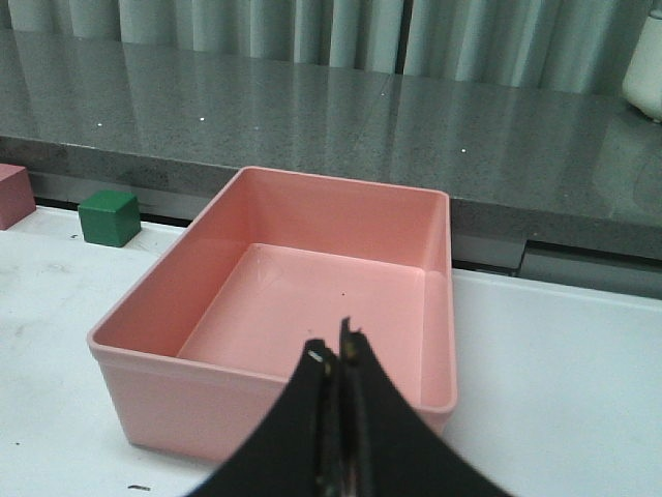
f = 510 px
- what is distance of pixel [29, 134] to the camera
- approximately 65.4 cm
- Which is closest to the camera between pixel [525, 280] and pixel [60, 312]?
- pixel [60, 312]
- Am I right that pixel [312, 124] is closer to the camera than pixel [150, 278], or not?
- nope
